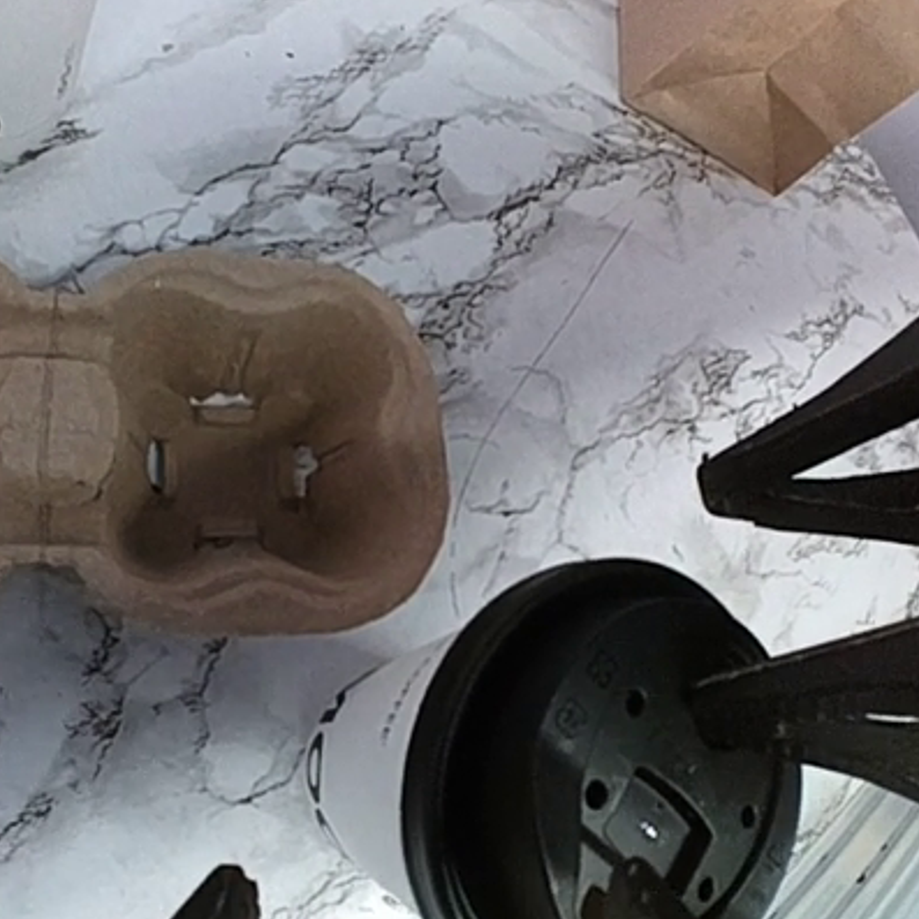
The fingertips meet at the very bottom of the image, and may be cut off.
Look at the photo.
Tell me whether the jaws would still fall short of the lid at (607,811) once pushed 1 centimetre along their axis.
Yes.
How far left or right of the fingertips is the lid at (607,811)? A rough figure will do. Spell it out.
Right by three centimetres.
